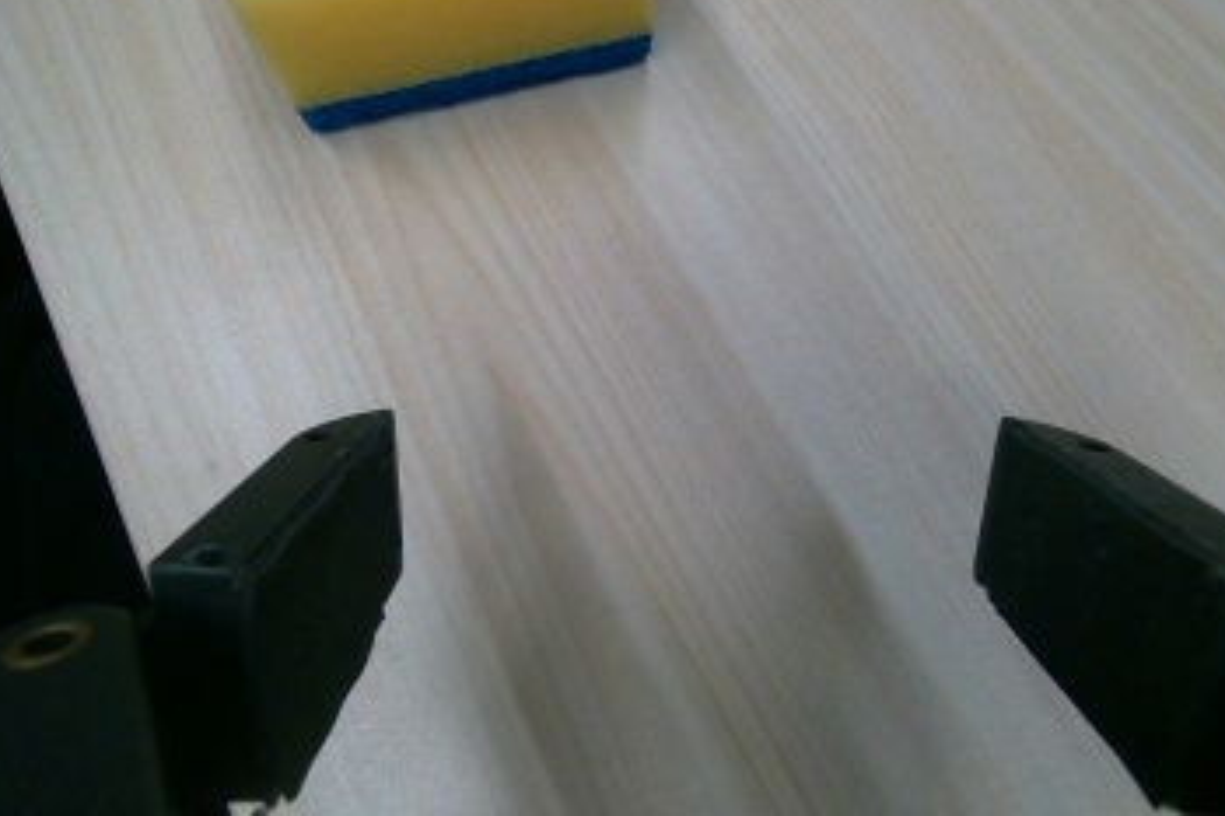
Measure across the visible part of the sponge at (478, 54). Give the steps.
Real size ~ 6.9 cm
Edge pixels: (264, 54), (645, 54)
Size in the image = 645 - 264 = 381 px
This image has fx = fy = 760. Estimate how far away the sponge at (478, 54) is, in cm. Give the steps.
Distance = focal length * real size / size in the image = 760 * 6.9 / 381 = 13.8 cm
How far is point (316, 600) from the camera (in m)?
0.072
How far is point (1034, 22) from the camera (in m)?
0.152
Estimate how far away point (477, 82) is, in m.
0.146
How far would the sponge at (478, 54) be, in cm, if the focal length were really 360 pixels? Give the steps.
Distance = focal length * real size / size in the image = 360 * 6.9 / 381 = 6.5 cm
